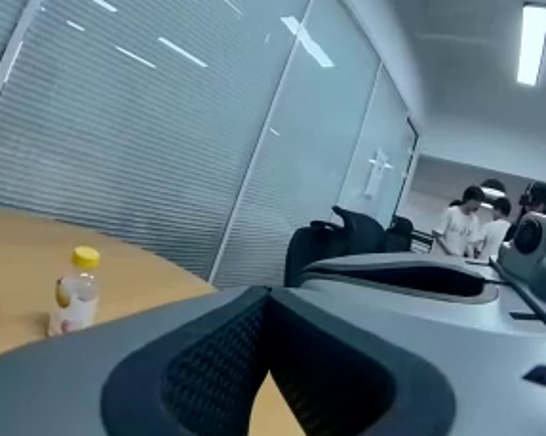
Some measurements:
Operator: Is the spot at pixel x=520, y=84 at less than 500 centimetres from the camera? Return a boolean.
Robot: True
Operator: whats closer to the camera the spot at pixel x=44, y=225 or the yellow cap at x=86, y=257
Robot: The yellow cap at x=86, y=257.
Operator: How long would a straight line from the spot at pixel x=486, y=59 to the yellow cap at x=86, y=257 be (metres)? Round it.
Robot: 4.54 metres.
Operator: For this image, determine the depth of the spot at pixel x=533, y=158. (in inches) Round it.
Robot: 121 inches.
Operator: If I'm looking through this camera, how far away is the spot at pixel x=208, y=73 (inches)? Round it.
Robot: 43 inches.
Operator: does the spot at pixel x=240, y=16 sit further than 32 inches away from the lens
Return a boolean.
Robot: True
